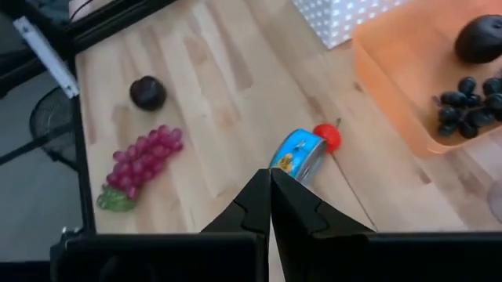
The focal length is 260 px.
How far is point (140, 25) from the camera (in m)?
0.535
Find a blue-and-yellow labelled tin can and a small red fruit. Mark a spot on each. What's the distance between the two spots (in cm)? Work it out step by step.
Blue-and-yellow labelled tin can: pixel (299, 155), depth ≈ 26.7 cm
Small red fruit: pixel (325, 130), depth ≈ 32.1 cm
Offset across the image ≈ 5.2 cm
Depth offset = 32.1 - 26.7 = 5.4 cm
Distance = √(offset across the image² + depth offset²) = √(5.2² + 5.4²) = 7.5 cm
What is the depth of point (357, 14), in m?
0.354
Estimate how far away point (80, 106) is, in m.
0.489
